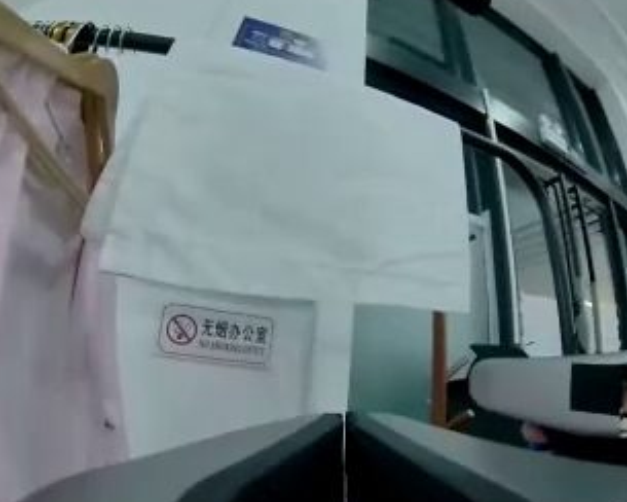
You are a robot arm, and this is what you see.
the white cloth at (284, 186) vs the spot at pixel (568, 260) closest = the white cloth at (284, 186)
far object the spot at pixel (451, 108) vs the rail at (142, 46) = the spot at pixel (451, 108)
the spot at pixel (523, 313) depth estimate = 1.42 metres
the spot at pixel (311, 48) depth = 0.94 metres
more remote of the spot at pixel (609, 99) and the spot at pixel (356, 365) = the spot at pixel (609, 99)
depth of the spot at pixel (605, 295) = 1.80 metres
